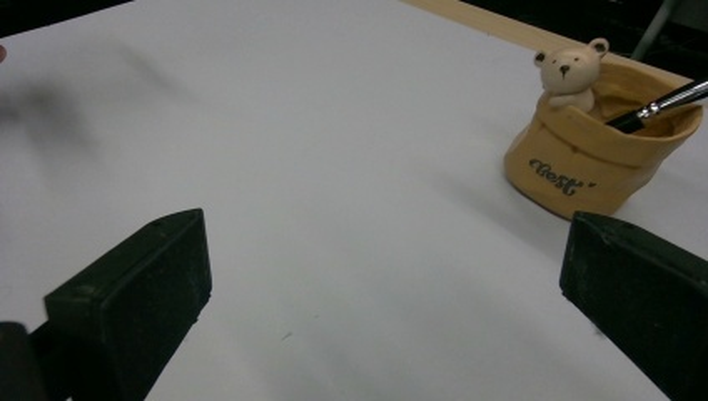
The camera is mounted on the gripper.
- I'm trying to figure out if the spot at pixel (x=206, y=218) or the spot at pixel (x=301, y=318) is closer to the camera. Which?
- the spot at pixel (x=301, y=318)
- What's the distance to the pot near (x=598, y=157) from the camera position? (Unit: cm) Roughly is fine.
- 20 cm
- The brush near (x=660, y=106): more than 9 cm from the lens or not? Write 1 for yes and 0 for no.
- 1
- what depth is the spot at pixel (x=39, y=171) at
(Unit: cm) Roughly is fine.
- 29 cm
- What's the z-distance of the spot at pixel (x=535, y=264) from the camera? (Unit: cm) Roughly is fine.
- 22 cm
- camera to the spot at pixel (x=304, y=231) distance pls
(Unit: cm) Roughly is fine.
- 25 cm
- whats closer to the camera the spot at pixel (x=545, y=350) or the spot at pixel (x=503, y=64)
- the spot at pixel (x=545, y=350)
